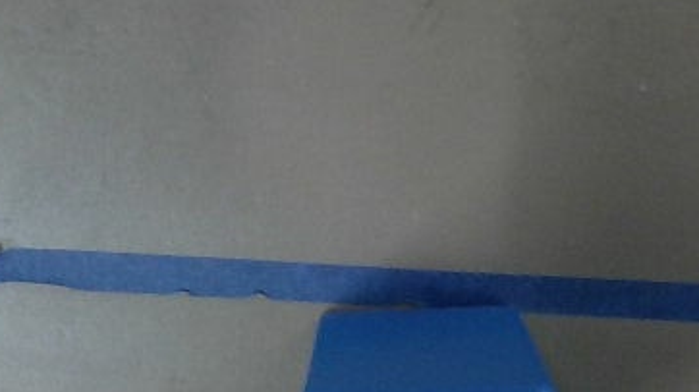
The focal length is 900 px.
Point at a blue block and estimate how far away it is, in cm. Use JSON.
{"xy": [448, 358], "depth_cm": 18.7}
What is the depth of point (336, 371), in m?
0.184
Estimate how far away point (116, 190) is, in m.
0.210
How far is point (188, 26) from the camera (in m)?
0.199
